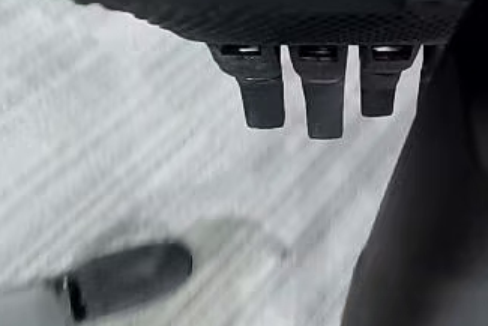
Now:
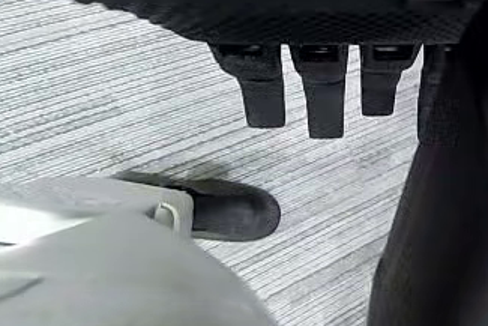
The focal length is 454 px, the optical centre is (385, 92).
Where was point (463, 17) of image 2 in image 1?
on the gripper
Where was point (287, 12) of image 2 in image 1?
on the gripper
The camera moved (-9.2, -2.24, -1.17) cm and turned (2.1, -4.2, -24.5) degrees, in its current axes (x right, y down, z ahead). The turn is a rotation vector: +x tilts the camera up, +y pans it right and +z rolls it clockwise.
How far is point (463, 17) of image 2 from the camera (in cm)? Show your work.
Same point in image 1: it moves with the camera, so can't triangulate
Depth by eye ~ 8.6 cm
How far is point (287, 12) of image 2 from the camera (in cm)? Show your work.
Same point in image 1: it moves with the camera, so can't triangulate
Depth by eye ~ 8.0 cm
